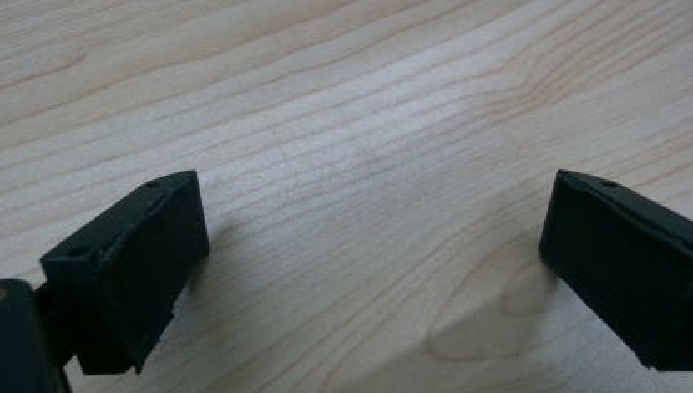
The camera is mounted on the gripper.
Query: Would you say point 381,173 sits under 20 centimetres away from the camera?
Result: yes
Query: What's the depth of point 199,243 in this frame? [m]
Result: 0.086 metres
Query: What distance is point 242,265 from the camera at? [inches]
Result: 3.8 inches
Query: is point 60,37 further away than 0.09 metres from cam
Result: yes
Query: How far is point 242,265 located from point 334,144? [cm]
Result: 4.3 centimetres
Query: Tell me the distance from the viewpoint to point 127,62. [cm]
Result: 12.1 centimetres
